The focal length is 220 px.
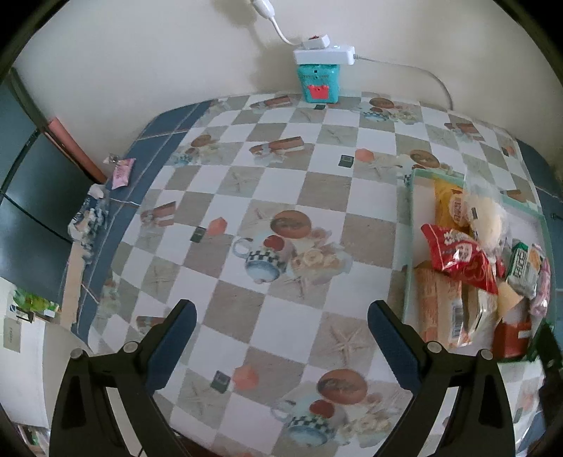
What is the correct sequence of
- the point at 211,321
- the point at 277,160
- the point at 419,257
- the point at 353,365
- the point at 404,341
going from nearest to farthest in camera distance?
the point at 404,341 < the point at 353,365 < the point at 419,257 < the point at 211,321 < the point at 277,160

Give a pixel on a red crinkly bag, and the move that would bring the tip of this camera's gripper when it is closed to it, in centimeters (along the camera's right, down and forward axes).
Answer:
[457, 258], offset (14.7, -2.1, 0.4)

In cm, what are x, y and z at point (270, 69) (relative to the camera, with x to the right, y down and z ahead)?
(-2.5, -40.5, 39.0)

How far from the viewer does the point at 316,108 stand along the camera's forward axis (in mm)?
373

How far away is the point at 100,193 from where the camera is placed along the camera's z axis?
0.38 m

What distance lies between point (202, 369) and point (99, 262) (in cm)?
33.2

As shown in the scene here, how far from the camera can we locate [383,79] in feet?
1.08

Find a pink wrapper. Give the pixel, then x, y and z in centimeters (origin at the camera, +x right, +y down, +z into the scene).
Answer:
[121, 172], at (-38.9, -16.9, 40.3)

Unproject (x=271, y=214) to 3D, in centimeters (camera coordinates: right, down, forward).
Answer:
(-1.2, -3.5, 28.4)

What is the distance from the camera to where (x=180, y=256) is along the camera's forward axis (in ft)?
0.95

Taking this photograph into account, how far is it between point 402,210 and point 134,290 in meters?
0.41

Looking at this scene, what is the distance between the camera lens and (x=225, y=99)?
467 mm

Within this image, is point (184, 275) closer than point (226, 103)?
Yes

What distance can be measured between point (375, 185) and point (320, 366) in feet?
0.77

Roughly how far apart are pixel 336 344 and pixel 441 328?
0.11m

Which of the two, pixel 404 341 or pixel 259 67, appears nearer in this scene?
pixel 404 341

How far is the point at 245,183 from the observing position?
31.9cm

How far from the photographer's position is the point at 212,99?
49.7cm

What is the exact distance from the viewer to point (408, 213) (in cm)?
24.0

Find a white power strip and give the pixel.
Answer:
(324, 56)
